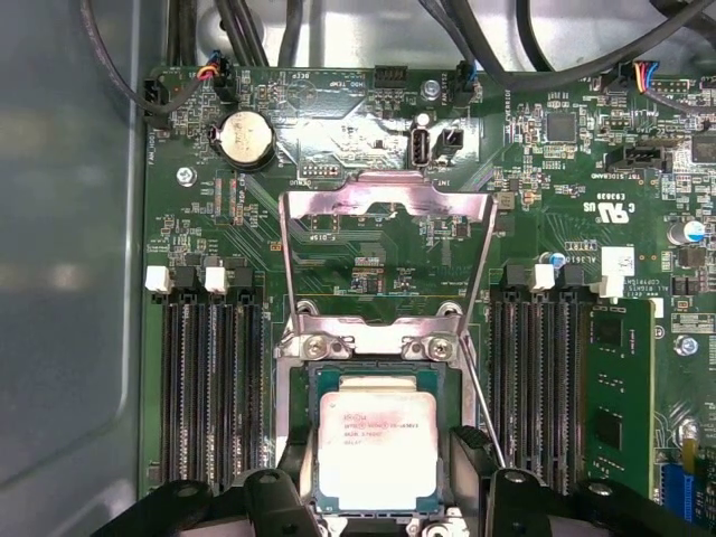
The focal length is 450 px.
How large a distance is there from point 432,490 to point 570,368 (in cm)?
6.9

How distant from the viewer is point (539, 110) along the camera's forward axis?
174 millimetres

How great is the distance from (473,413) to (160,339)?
0.122m

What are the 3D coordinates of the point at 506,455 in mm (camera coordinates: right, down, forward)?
(57, 69, 166)

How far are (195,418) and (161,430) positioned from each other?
1.3 centimetres

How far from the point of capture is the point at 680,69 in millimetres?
188

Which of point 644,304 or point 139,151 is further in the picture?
point 139,151

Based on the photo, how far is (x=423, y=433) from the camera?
0.529 feet

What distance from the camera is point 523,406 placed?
168 millimetres

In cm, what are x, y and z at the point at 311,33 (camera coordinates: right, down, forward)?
(-1.9, -10.3, 18.9)

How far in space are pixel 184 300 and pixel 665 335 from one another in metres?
0.184

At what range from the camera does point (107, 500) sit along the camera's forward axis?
0.153m

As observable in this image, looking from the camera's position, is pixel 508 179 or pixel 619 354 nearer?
pixel 619 354

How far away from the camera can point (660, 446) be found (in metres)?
0.170

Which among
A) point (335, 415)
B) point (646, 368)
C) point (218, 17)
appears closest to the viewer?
point (646, 368)

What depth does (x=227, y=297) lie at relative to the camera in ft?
0.542

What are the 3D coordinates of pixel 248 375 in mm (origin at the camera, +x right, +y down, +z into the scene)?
(-40, 38, 168)

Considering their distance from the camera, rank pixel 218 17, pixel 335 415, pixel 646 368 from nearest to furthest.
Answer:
pixel 646 368, pixel 335 415, pixel 218 17

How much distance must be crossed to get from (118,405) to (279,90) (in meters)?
0.132

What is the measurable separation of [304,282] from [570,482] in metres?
0.126

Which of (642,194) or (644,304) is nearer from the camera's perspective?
(644,304)

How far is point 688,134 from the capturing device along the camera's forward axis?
6.88 inches

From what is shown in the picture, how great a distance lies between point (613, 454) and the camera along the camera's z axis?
150mm
